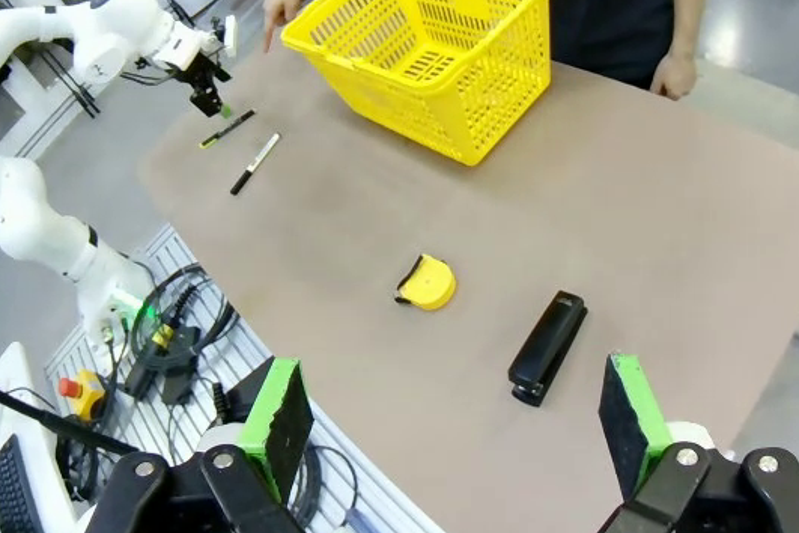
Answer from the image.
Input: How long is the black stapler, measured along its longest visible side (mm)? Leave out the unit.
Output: 120
